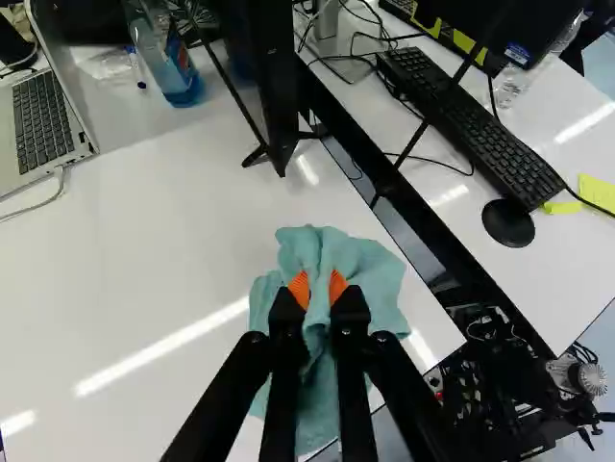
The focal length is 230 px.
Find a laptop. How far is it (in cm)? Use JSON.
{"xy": [64, 135], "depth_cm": 41.6}
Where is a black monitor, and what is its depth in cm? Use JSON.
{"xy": [255, 50], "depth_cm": 19.9}
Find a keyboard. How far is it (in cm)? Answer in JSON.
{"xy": [515, 170], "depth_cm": 39.3}
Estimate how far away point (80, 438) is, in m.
0.26
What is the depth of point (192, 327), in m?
0.32
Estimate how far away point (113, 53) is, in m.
0.52
